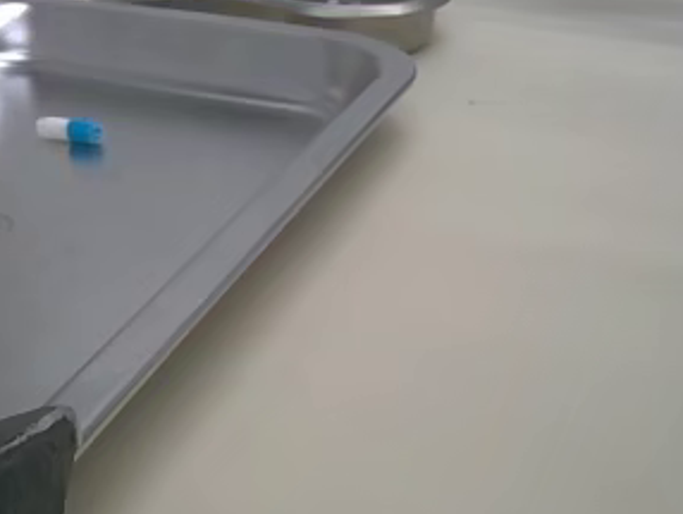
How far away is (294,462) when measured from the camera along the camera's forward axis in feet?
0.596

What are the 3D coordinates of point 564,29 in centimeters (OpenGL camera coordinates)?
(10.7, 10.7, -46.1)

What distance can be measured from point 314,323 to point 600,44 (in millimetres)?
275

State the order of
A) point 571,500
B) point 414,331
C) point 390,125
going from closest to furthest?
point 571,500 < point 414,331 < point 390,125

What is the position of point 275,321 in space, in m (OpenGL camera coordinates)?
(-0.015, -0.016, -0.226)

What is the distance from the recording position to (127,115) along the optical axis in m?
0.346

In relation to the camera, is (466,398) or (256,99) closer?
(466,398)

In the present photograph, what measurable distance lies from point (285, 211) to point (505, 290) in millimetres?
60

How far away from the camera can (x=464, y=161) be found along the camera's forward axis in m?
0.317

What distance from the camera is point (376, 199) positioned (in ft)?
0.947

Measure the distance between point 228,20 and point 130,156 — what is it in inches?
3.83

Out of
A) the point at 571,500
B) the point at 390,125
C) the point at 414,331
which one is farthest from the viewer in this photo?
the point at 390,125

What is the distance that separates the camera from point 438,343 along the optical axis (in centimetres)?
22.1

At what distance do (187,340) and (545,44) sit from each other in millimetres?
283

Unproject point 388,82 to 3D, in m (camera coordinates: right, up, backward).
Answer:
(0.016, 0.057, -0.321)

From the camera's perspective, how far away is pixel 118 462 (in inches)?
6.98

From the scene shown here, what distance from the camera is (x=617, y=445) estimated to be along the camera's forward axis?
0.625 ft

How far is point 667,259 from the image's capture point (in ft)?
0.861

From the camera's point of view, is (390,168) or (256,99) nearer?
(390,168)

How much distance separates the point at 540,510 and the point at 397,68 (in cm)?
19.6

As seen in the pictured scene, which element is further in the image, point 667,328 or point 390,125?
point 390,125

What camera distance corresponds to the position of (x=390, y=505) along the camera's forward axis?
17.2 centimetres

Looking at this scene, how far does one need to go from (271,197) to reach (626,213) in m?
0.114
